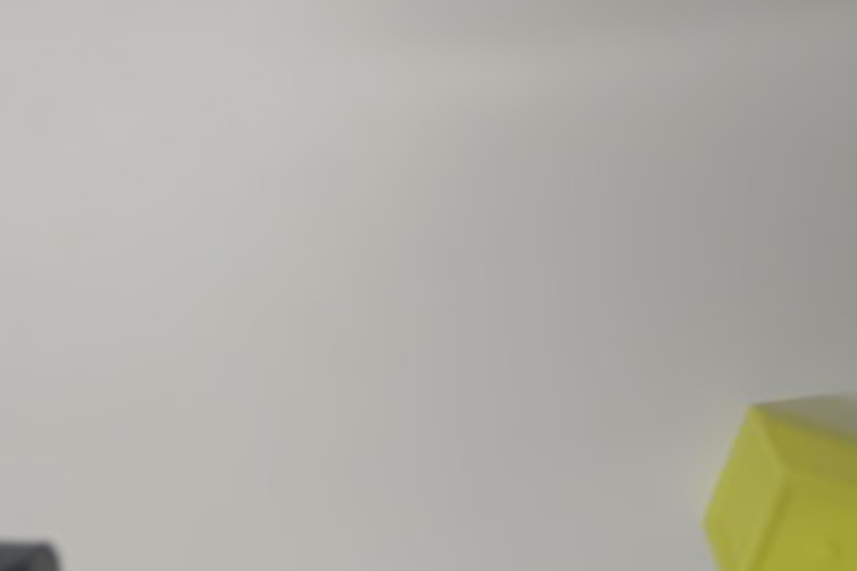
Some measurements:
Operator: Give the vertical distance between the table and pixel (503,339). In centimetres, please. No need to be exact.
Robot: 0
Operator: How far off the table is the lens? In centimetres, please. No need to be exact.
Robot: 39
